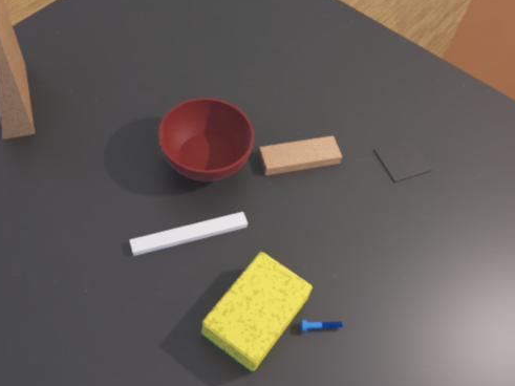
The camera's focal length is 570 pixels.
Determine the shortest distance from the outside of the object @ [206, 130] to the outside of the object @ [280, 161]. 1.8 cm
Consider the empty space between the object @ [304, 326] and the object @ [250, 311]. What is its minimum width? 0.7 cm
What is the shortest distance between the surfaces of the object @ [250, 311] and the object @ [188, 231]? 4.8 cm
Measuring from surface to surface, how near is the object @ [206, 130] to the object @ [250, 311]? 9.5 cm
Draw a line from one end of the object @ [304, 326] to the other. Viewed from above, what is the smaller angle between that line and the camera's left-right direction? 4°
